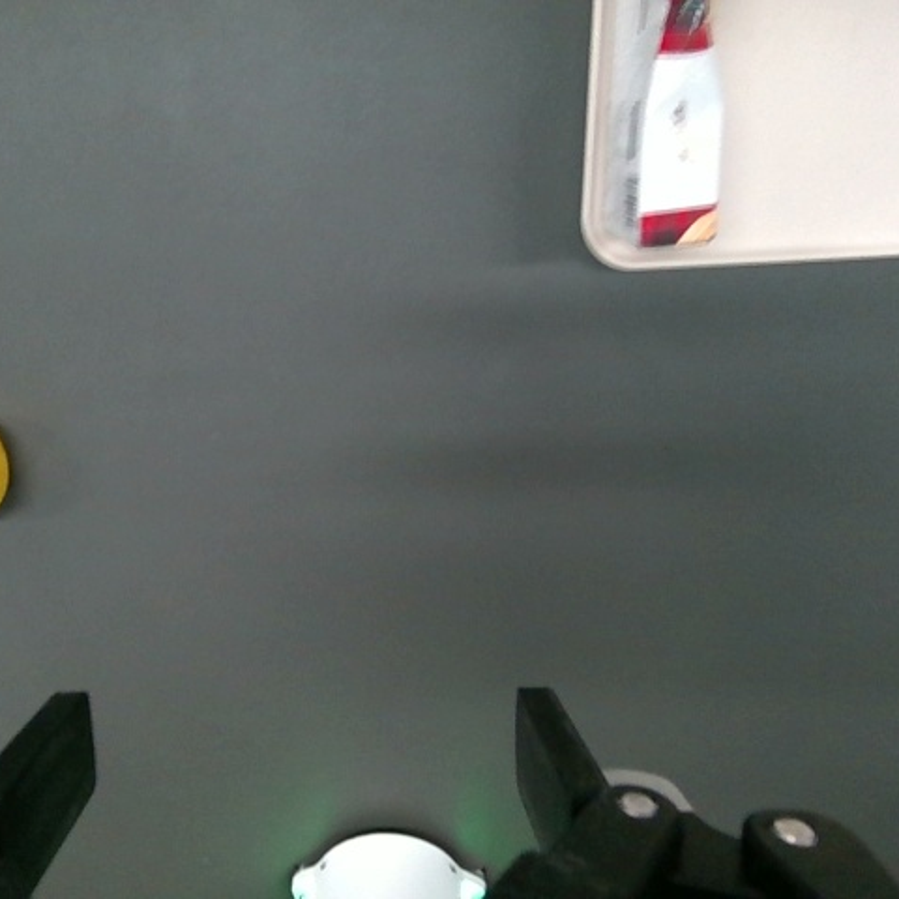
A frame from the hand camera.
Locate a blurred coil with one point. Not in the image.
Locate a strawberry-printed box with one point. No strawberry-printed box in this image.
